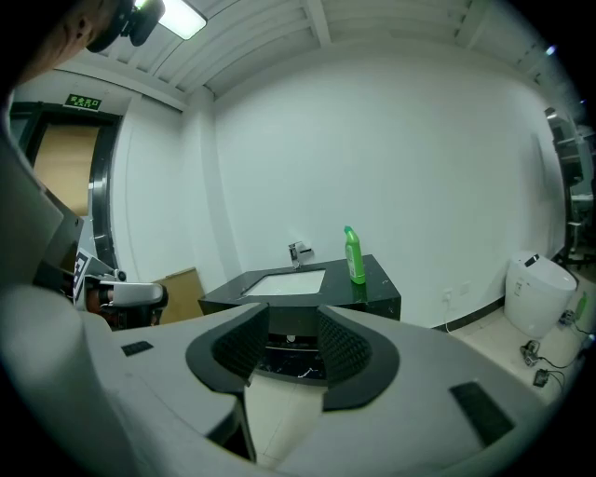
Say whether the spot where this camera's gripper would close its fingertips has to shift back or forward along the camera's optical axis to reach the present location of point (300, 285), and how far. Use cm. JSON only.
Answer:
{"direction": "forward", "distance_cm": 58.2}

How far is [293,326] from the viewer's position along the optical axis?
19.49 inches

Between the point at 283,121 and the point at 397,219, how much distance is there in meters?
1.06

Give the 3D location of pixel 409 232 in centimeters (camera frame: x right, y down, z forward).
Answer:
(71.7, -2.8, 74.4)

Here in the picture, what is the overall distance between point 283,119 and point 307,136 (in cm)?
26.0

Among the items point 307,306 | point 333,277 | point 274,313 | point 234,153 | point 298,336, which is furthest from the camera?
point 234,153

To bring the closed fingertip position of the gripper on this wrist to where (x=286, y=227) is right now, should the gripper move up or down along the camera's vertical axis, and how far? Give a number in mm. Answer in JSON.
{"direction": "up", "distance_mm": 118}

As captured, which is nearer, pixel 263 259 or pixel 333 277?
pixel 333 277

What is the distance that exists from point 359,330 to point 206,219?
1.17 m

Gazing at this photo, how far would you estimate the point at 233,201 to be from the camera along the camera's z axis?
3.621 feet

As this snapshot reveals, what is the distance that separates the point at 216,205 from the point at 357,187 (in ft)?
3.42

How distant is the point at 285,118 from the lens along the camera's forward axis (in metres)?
0.88

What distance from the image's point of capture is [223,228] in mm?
1065

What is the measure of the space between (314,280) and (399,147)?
3.197 feet

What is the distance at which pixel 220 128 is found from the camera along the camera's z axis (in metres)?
1.06

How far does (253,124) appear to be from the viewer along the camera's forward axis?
3.146 ft

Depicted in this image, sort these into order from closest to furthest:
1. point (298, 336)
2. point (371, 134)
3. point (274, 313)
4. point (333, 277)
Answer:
point (274, 313) → point (333, 277) → point (371, 134) → point (298, 336)

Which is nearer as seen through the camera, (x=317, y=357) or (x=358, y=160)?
(x=317, y=357)

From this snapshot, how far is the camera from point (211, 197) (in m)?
1.00

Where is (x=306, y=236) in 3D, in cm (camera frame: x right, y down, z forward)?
(7.8, -0.5, 95.3)

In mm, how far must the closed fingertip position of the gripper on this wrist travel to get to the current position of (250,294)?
672

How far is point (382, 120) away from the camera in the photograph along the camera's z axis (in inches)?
26.94

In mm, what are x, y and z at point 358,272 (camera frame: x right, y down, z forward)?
(246, 138, 508)

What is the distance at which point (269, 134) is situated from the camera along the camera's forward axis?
36.71 inches

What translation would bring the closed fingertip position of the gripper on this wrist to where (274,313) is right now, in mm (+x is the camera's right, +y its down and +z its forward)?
(-77, 252, 409)

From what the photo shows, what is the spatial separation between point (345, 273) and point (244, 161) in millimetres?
1094
